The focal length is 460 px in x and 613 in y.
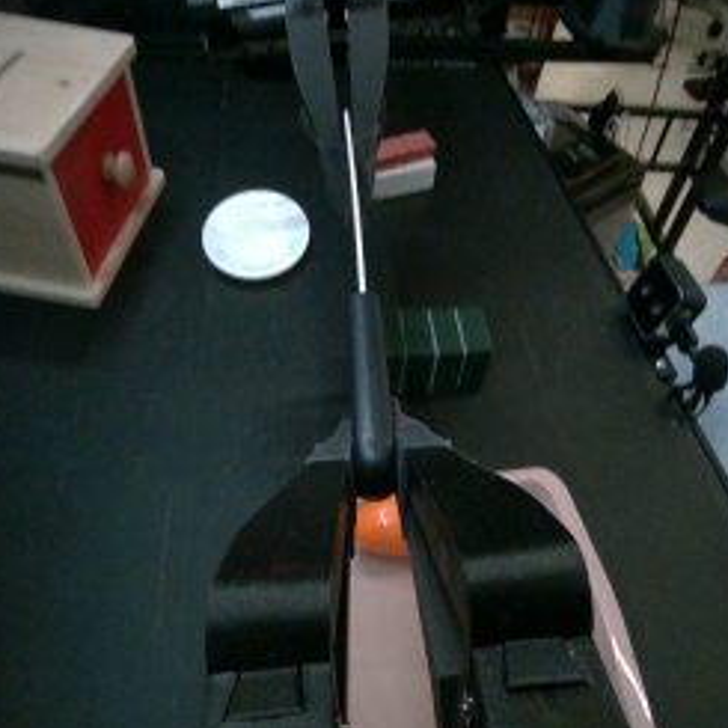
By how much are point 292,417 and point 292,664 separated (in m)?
0.274

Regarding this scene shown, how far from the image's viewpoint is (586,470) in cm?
34.1

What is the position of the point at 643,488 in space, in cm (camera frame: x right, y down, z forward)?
(20.3, 6.8, 33.8)

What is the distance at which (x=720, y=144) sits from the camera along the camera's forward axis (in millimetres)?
1559

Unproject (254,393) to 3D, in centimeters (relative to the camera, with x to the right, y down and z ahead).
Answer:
(-8.3, 1.7, 34.8)

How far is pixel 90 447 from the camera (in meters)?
0.314

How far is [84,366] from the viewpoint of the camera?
1.143 ft

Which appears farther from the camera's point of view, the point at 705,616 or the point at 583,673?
the point at 705,616

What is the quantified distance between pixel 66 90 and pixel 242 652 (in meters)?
0.383

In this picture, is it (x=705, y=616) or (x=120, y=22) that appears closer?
(x=705, y=616)

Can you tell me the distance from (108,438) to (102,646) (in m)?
0.108

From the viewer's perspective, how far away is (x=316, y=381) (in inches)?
14.14

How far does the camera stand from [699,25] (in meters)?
3.636

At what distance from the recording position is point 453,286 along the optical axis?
42.9cm

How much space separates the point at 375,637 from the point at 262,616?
21.7 centimetres

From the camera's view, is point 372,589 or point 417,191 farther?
point 417,191

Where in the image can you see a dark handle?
[366,358]

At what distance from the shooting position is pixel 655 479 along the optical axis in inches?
13.46
